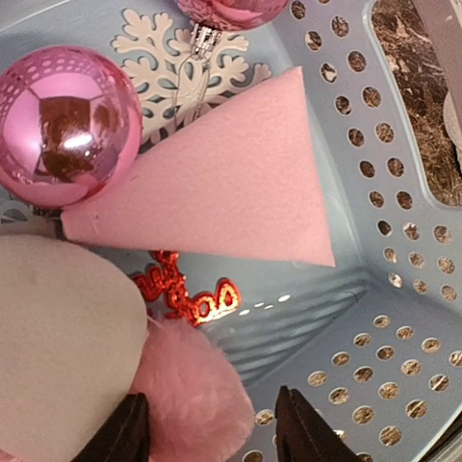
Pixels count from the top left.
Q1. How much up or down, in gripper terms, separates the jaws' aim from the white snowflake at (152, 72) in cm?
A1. up 9.6 cm

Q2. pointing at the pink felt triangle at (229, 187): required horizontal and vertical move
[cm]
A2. right 0.6 cm / up 5.3 cm

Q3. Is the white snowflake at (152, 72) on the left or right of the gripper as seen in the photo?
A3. left

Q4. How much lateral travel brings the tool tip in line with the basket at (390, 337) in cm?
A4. right 8.0 cm

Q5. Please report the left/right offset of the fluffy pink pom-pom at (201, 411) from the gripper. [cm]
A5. left 0.3 cm

